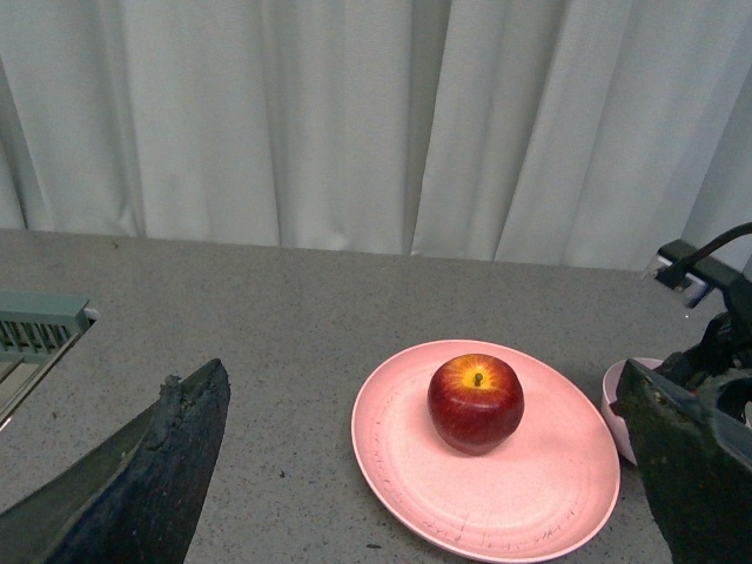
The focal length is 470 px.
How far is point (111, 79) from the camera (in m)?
0.605
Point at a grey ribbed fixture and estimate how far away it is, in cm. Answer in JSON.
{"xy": [35, 330], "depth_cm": 56.2}
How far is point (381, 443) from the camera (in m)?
0.408
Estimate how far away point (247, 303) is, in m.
0.588
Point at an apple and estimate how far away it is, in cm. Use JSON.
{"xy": [476, 403], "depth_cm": 37.0}
